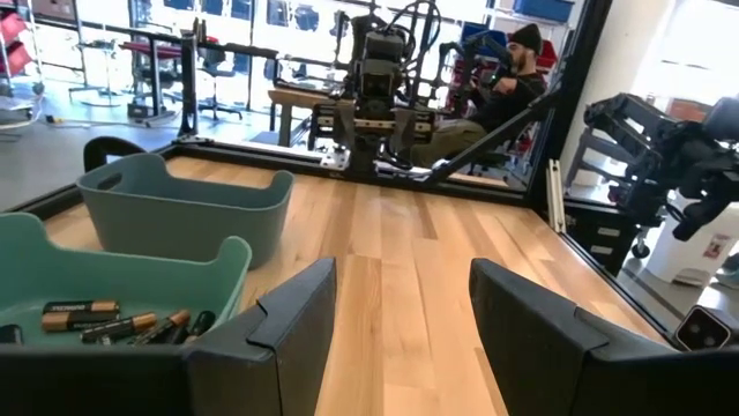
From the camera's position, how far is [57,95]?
139.96 inches

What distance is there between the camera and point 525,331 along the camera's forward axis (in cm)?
7.5

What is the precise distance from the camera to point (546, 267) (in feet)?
1.75

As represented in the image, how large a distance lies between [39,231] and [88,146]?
0.39 metres

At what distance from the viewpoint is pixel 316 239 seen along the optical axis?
0.50 metres

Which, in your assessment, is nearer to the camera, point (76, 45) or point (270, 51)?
point (270, 51)

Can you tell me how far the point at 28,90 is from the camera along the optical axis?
3312mm

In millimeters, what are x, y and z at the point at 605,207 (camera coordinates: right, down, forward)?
(500, -11, 796)

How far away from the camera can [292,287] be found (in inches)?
3.29

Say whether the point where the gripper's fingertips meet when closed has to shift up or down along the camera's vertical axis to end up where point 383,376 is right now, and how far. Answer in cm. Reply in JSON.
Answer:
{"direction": "down", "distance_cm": 11.4}

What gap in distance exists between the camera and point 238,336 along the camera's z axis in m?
0.06

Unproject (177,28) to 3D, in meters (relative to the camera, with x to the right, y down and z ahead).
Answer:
(-1.703, -1.605, 3.233)

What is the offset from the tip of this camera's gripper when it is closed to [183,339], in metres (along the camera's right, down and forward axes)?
(-0.157, 0.079, 0.178)

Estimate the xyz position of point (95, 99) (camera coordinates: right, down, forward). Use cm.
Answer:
(-272.9, -110.6, 364.2)

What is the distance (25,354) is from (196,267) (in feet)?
1.00

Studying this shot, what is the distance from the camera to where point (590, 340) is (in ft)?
0.20

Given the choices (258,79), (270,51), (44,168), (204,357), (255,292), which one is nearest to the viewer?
(204,357)

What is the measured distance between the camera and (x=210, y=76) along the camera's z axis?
3.36 meters

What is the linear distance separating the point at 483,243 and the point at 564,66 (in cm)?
38.8

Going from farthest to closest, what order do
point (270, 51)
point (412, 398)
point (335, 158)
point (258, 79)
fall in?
point (258, 79), point (270, 51), point (335, 158), point (412, 398)

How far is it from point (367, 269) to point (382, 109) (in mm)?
246

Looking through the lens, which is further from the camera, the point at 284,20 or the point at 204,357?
the point at 284,20

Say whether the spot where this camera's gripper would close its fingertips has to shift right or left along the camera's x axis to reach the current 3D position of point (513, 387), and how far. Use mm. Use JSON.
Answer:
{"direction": "right", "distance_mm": 21}

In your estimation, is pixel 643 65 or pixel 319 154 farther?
pixel 643 65

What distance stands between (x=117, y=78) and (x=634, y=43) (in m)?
4.53

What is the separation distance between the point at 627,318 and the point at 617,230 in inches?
16.37

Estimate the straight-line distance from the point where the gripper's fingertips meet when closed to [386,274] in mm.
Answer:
343
